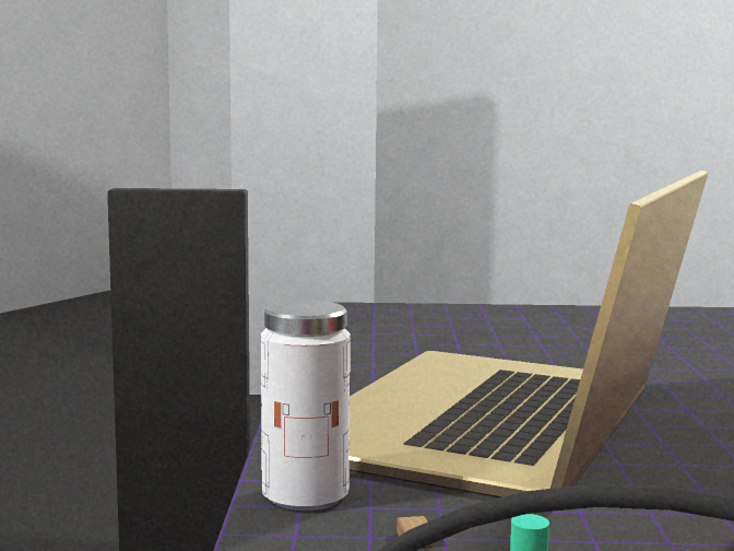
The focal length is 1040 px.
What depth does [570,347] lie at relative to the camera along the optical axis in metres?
1.252

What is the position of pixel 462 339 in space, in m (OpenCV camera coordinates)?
(0.118, 0.079, 1.285)

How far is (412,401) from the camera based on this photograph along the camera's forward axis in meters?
0.981

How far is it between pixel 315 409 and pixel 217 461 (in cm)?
141.5

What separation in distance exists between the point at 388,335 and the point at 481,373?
9.44 inches

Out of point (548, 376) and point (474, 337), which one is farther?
point (474, 337)

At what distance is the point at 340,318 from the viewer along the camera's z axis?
29.04 inches

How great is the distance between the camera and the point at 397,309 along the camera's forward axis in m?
1.456

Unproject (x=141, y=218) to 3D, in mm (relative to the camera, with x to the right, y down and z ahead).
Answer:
(-440, -112, 2010)

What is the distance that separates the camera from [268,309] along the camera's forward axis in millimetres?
743

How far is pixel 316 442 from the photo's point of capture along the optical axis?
737mm

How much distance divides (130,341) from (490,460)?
1.353 meters

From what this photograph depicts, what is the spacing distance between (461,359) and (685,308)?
1.618ft

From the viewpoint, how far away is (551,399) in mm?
990

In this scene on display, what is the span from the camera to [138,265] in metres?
2.026

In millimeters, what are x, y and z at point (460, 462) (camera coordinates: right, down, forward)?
(74, 148, 819)

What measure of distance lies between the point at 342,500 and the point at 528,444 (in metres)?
0.181

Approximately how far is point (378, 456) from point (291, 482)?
0.360ft

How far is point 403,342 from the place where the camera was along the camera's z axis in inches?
49.77
